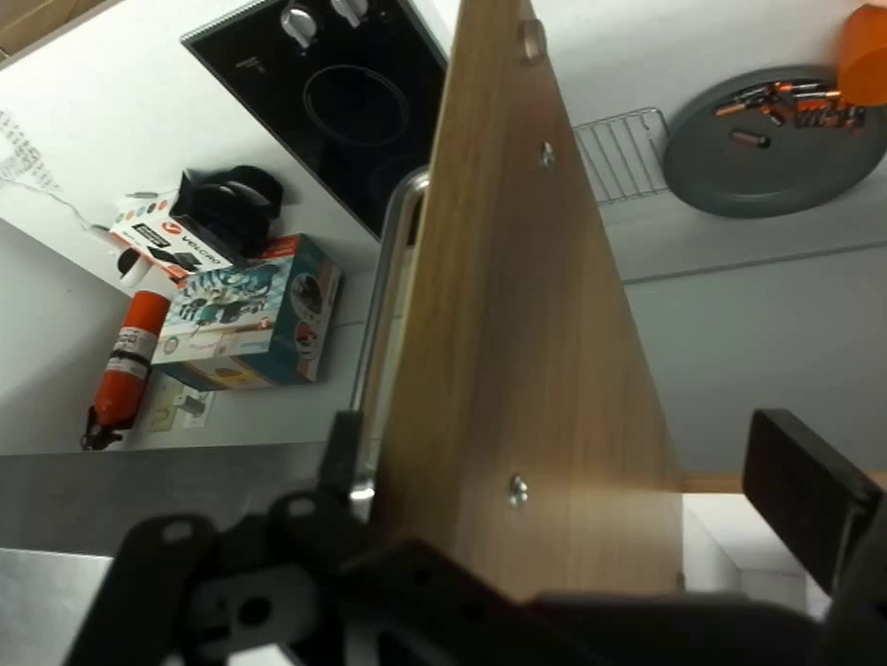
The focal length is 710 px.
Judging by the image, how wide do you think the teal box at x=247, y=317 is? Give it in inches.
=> 9.0 in wide.
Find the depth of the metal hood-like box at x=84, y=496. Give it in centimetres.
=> That's 55.2 cm.
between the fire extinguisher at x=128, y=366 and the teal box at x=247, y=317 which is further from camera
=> The fire extinguisher lies farther out.
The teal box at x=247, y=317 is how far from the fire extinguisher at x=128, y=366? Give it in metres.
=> My estimate is 0.367 m.
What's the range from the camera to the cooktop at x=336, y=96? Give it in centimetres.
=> It's 94.3 cm away.
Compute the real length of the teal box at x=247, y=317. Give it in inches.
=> Around 13.0 in long.
